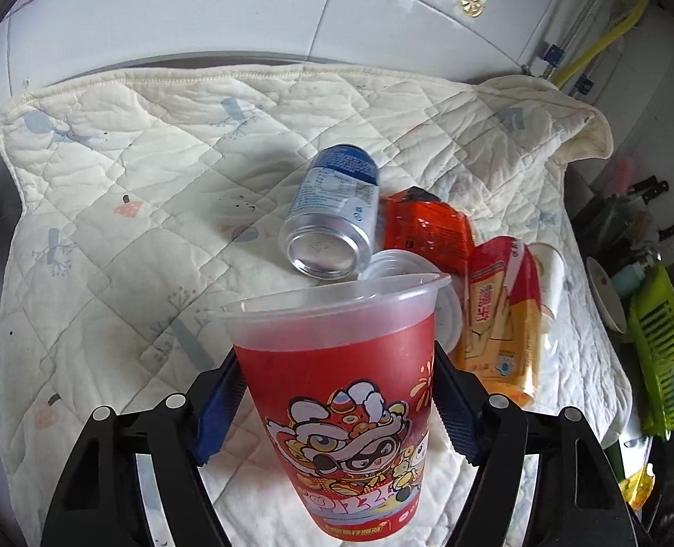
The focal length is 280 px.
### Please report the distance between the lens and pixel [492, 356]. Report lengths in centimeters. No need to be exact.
Approximately 16 cm

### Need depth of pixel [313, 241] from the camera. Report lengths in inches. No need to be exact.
Approximately 7 in

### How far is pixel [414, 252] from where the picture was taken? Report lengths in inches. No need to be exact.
Approximately 10 in

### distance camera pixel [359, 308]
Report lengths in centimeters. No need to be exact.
Approximately 7 cm

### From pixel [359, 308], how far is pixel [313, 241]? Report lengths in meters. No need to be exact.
Approximately 0.11 m

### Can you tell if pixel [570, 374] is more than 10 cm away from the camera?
Yes

